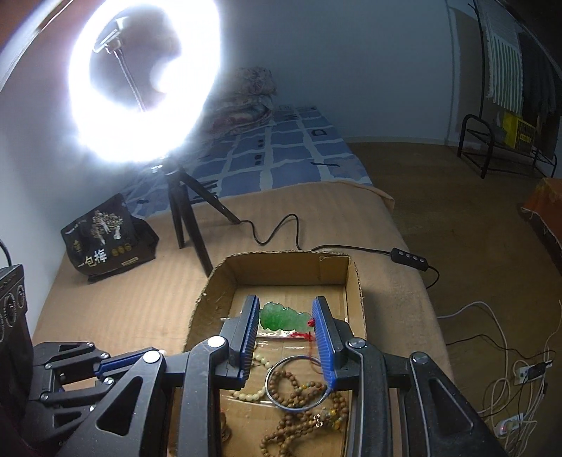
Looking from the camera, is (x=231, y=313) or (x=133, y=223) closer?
(x=231, y=313)

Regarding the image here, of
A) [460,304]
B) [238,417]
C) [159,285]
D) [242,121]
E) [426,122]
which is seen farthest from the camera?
[426,122]

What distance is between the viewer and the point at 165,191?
2.137 ft

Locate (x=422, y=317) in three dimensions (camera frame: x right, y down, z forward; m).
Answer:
(0.190, 0.116, 0.227)

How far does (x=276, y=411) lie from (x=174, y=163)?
13.58 inches

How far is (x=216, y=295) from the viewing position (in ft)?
0.844

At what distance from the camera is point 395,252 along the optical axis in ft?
0.993

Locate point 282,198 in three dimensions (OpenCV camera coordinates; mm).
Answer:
(3, -65, 465)

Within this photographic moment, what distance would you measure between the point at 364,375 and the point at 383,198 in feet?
1.433

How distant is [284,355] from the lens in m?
0.220

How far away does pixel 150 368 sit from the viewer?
2.12 inches

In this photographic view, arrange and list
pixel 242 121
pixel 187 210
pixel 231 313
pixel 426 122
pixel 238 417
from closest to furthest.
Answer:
pixel 238 417
pixel 231 313
pixel 187 210
pixel 242 121
pixel 426 122

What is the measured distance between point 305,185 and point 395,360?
44.7 cm

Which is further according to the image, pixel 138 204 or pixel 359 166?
pixel 138 204

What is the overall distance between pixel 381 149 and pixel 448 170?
50.7 cm

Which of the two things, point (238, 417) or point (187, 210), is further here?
point (187, 210)

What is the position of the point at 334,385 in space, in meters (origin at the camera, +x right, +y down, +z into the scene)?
(0.020, 0.057, 0.063)

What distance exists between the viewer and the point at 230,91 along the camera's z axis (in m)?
0.826

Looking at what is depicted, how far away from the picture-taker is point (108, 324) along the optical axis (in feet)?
0.927

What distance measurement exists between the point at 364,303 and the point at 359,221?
0.166 m

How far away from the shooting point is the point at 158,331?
0.269 meters

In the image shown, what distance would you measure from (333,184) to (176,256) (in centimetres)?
37.0

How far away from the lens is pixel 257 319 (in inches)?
4.09
